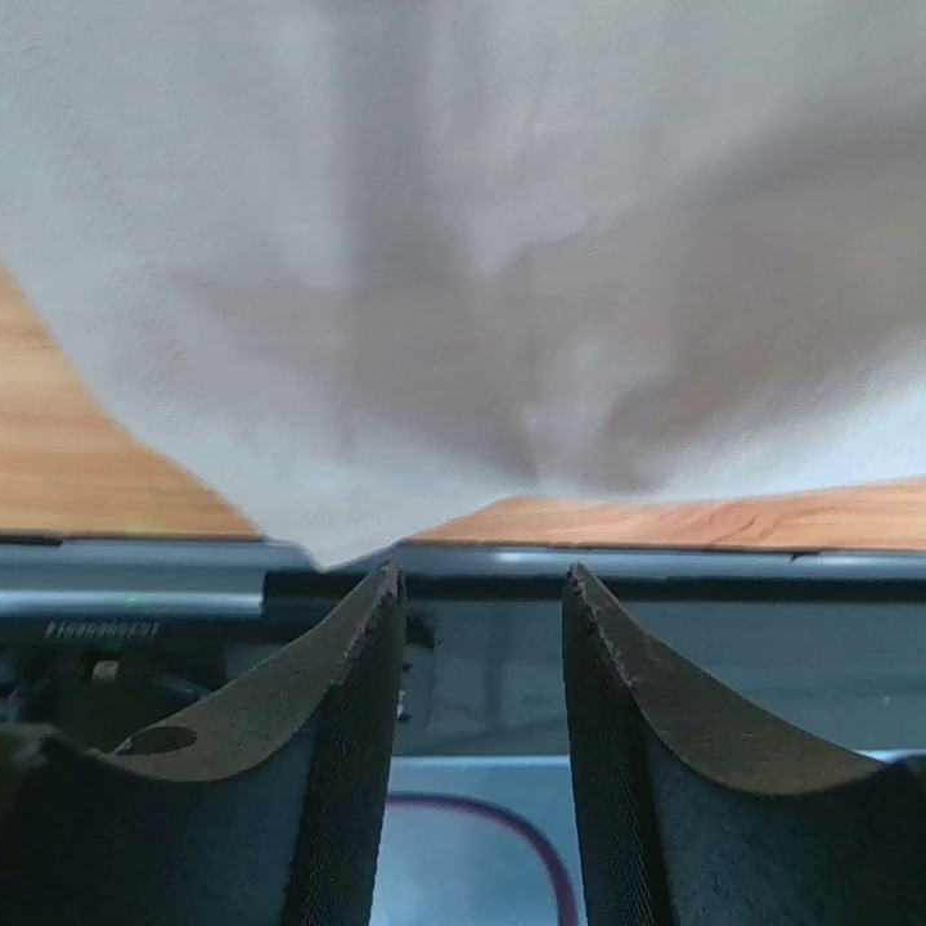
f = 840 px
Query: Can you confirm the jaws are lined up with the beige cloth at (449, 252) to within 10 millimeters?
Result: No
Query: How far in front of the end effector tip, along its axis, is the beige cloth at (449, 252)? (in mm)
Result: 56
